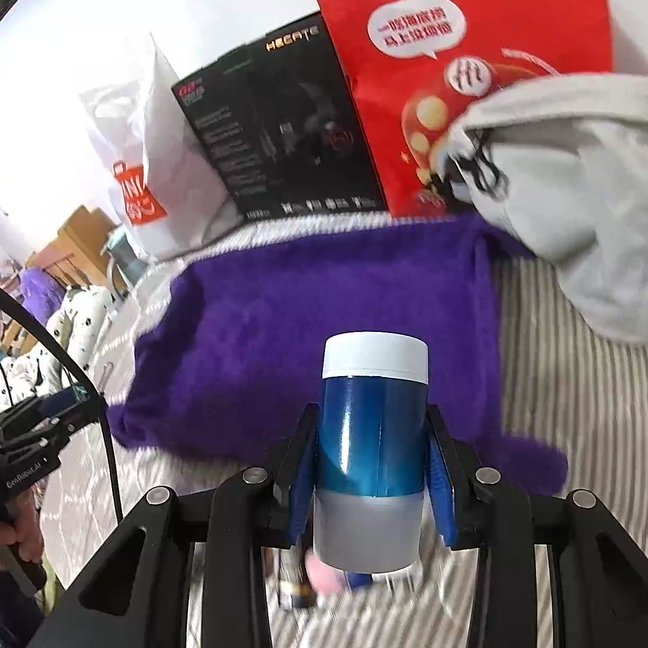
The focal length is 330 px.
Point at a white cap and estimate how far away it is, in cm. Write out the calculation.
Position in the image: (390, 355)
Edge pixels: (325, 353), (427, 359)
Apparent size = sqrt((427 - 325)**2 + (359 - 353)**2) = 102 px
True size ~ 3.3 cm
Distance from the camera = focal length * true size / apparent size = 330 * 3.3 / 102 = 10.7 cm
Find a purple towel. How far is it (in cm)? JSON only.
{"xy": [227, 372], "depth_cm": 27.8}
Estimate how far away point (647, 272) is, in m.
0.138
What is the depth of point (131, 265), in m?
0.498
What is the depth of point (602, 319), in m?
0.191
